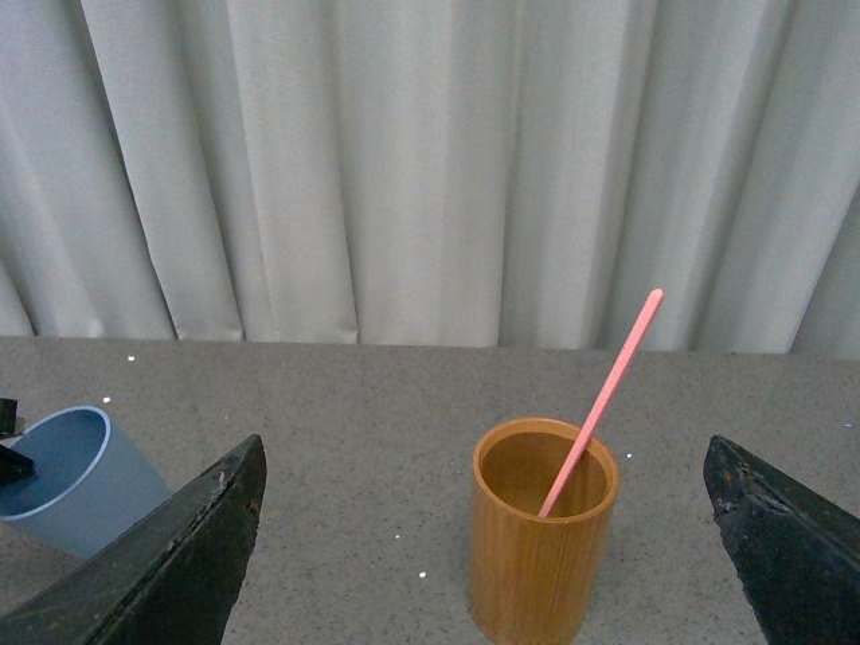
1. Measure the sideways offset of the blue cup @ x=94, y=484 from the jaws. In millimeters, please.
left by 203 mm
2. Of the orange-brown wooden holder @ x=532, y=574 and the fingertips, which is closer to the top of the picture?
the fingertips
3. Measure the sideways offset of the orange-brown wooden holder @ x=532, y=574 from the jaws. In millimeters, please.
right by 49 mm
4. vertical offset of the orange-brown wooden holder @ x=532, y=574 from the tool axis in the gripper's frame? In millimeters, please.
down by 198 mm
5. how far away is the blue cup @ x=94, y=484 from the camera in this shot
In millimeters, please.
307 mm
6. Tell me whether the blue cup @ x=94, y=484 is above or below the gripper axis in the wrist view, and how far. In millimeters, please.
down by 162 mm
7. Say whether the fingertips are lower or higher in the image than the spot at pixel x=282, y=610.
higher
